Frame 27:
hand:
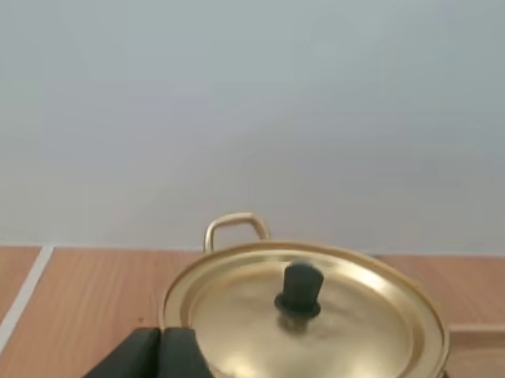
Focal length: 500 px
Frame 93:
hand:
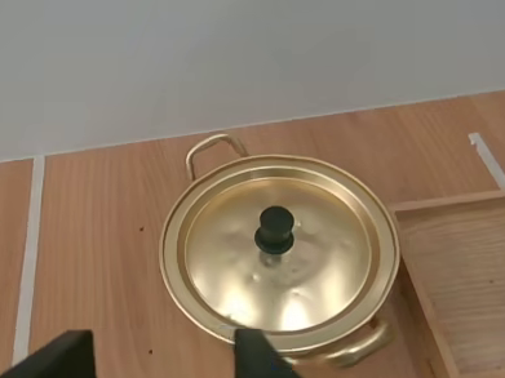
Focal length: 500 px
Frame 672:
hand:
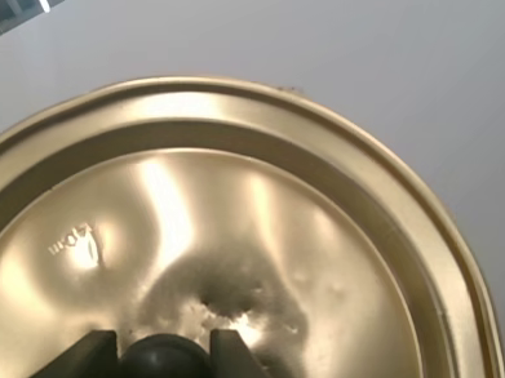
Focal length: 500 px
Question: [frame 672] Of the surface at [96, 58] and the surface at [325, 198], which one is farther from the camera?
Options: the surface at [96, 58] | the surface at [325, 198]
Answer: the surface at [96, 58]

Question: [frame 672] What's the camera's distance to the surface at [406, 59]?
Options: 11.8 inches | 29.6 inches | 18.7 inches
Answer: 18.7 inches

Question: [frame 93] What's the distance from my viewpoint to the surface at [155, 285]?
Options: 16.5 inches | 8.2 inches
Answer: 16.5 inches

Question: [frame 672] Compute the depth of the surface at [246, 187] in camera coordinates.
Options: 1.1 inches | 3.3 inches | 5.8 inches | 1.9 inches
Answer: 5.8 inches

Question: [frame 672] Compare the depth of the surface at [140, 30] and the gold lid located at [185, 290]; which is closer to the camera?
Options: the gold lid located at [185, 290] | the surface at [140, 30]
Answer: the gold lid located at [185, 290]

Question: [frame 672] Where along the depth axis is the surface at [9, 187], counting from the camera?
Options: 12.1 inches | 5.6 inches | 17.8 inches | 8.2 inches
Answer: 5.6 inches

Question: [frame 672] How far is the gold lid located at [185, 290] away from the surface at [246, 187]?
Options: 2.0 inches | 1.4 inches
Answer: 1.4 inches

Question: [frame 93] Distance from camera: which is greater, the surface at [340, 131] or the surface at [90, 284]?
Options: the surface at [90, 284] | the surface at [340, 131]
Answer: the surface at [340, 131]

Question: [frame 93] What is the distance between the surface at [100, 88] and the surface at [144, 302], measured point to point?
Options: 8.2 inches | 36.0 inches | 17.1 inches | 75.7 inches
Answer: 8.2 inches

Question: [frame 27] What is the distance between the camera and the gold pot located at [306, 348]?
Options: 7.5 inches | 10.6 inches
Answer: 10.6 inches

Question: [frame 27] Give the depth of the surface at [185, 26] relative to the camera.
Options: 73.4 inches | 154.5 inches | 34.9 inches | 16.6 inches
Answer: 16.6 inches

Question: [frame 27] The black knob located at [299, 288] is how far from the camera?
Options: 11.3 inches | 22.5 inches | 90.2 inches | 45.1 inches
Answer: 11.3 inches

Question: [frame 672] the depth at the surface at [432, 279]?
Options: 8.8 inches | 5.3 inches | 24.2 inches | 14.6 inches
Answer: 5.3 inches

